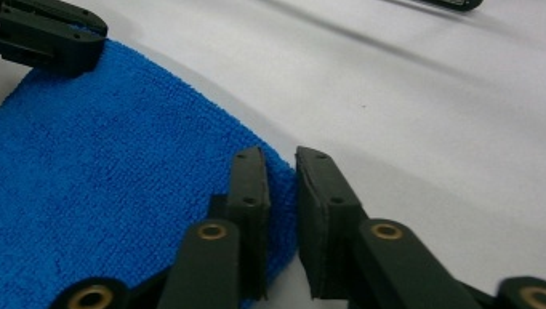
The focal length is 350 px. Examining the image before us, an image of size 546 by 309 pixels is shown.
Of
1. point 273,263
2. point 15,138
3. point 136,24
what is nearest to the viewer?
point 273,263

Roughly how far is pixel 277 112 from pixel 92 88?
0.274 feet

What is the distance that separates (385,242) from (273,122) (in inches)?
2.98

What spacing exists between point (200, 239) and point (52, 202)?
81 mm

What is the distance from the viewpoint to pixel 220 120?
0.115 metres

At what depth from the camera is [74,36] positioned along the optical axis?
146mm

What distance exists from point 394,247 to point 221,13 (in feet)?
0.463

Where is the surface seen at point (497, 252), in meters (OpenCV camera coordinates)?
(0.059, 0.026, 0.096)

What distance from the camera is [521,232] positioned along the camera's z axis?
0.319 ft

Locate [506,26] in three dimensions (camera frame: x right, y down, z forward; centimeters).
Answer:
(8.1, -4.4, 12.5)

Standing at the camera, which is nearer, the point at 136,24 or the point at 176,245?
the point at 176,245

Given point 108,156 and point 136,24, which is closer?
point 108,156

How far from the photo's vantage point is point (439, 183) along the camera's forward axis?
0.108m

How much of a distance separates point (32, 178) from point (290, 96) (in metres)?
0.102

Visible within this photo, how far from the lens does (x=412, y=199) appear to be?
0.353 feet

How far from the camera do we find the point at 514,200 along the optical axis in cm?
10.1

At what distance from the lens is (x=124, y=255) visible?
0.096 meters

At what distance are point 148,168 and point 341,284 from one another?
71 mm

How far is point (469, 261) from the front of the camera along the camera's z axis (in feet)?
0.318

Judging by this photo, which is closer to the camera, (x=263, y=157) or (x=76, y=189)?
(x=263, y=157)

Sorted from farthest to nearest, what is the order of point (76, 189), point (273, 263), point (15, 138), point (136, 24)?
1. point (136, 24)
2. point (15, 138)
3. point (76, 189)
4. point (273, 263)

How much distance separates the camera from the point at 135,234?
0.099 meters

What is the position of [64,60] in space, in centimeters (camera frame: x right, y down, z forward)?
(-9.3, -4.2, 14.9)
